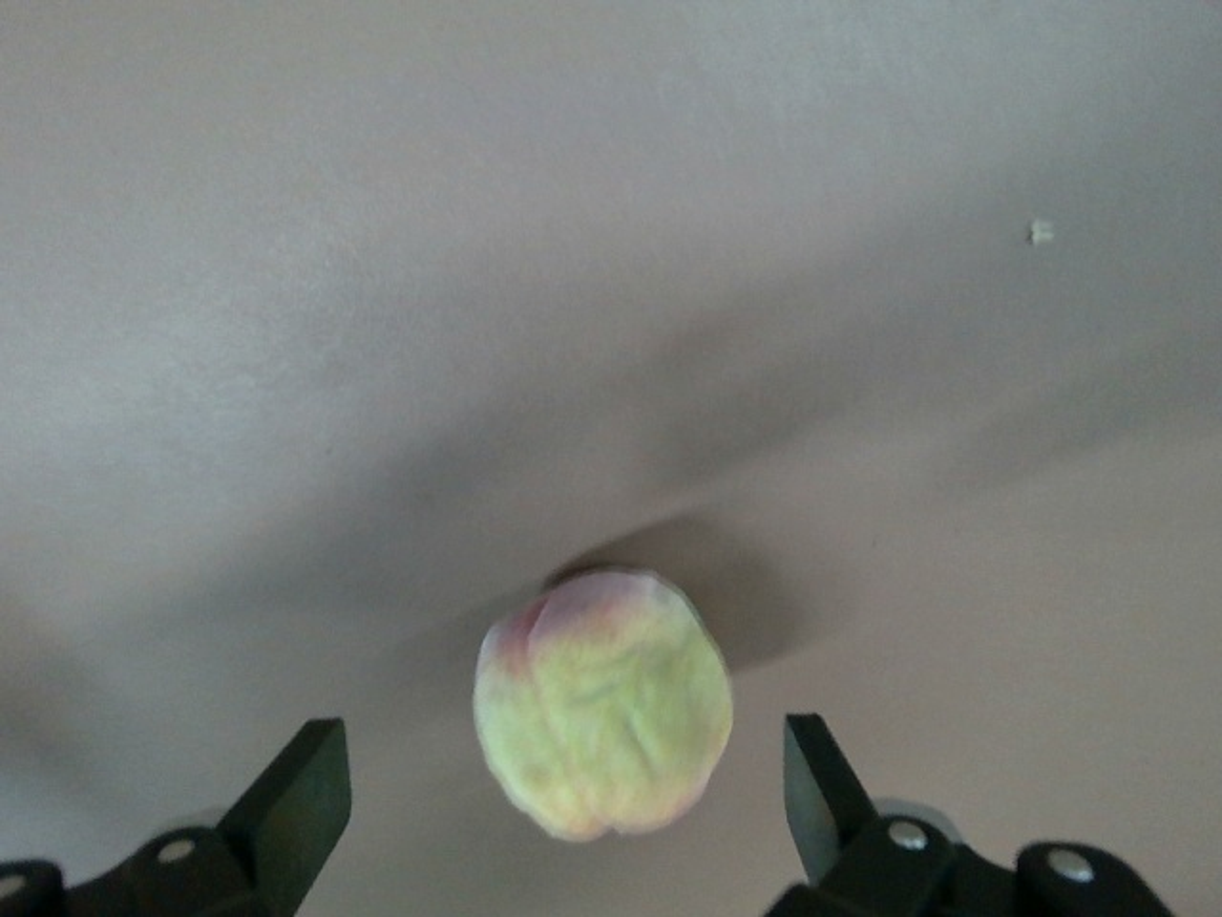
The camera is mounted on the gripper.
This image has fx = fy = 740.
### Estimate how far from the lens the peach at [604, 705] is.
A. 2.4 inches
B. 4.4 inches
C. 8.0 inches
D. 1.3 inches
C

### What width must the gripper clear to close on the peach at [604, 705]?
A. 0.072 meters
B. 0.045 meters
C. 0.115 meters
A

